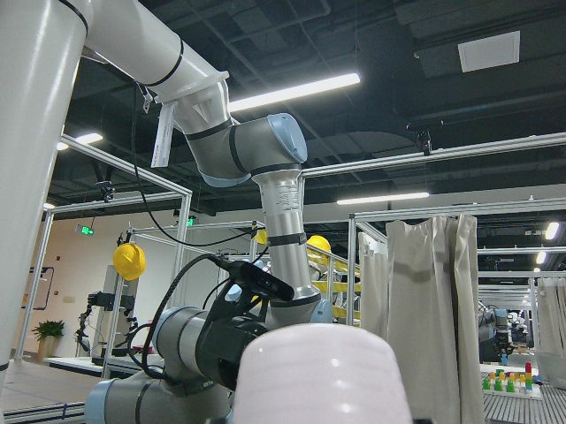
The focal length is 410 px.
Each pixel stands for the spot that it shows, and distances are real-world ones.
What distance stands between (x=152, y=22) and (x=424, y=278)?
164.0 cm

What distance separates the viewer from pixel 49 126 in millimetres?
566

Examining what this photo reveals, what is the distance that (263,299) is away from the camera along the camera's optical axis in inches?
23.11

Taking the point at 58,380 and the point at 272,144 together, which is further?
the point at 58,380

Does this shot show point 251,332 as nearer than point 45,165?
Yes

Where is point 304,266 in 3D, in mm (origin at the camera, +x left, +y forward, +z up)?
(-40, 801, -109)

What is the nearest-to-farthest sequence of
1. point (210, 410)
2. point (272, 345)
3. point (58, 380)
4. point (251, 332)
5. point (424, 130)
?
point (272, 345) < point (251, 332) < point (210, 410) < point (424, 130) < point (58, 380)

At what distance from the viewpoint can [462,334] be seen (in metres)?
1.725

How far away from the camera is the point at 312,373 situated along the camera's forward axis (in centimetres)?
22.3

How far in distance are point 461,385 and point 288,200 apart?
133.5 centimetres

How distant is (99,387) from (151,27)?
627 millimetres

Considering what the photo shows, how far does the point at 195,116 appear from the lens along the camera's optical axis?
86.8cm

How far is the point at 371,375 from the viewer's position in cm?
19.7

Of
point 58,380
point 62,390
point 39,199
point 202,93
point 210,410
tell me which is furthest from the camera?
point 58,380

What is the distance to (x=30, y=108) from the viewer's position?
21.47 inches

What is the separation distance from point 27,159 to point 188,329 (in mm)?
317

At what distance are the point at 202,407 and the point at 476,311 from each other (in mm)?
1496

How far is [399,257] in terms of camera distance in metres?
2.019

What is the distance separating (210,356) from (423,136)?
3.945 feet

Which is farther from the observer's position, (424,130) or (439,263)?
(439,263)

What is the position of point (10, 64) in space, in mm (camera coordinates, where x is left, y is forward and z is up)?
(364, 541, 195)

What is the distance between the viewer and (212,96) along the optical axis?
0.859m

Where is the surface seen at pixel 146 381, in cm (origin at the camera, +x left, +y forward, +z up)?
(21.9, 65.0, -27.2)
